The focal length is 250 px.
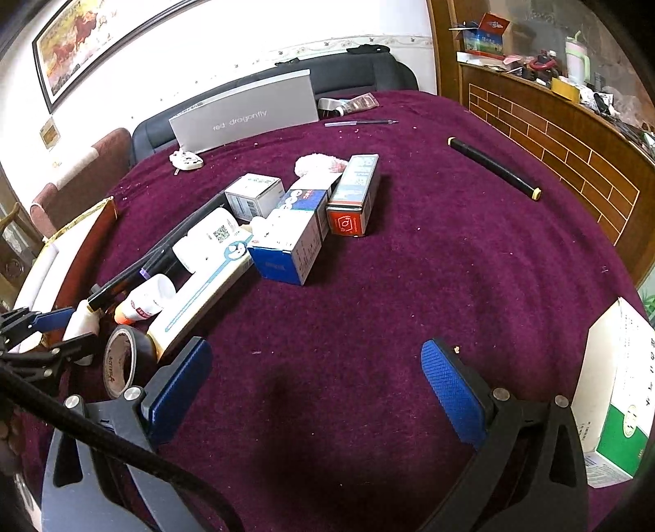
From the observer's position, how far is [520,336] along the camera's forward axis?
116 millimetres

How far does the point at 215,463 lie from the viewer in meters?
0.106

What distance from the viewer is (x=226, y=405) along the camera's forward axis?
132 mm

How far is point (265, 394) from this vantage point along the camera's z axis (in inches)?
5.26

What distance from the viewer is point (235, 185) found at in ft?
0.733

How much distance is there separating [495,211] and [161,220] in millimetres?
401

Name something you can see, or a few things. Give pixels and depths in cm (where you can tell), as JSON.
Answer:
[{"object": "blue-white box", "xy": [286, 245], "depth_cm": 15.7}, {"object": "green-white box", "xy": [614, 393]}, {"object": "long white carton", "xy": [204, 295], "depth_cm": 16.3}, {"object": "red-ended box", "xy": [351, 201], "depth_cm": 18.4}, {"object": "small white box", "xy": [254, 194], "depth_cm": 20.4}, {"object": "grey box", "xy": [245, 114], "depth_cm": 37.8}]

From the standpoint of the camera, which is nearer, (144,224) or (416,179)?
(416,179)

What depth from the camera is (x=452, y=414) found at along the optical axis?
0.075 metres

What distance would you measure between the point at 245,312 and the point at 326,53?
163.7 centimetres

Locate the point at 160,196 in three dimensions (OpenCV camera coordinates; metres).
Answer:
(-0.262, -0.123, 0.361)

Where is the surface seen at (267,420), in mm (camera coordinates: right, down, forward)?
(-26, 86, 122)

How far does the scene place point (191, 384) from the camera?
0.284 feet

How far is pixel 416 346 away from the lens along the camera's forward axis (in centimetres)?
13.4

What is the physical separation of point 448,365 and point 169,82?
6.362ft

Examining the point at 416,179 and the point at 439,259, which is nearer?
the point at 439,259

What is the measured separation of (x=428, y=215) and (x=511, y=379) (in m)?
0.151

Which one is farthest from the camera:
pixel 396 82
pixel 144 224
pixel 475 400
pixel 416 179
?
pixel 396 82
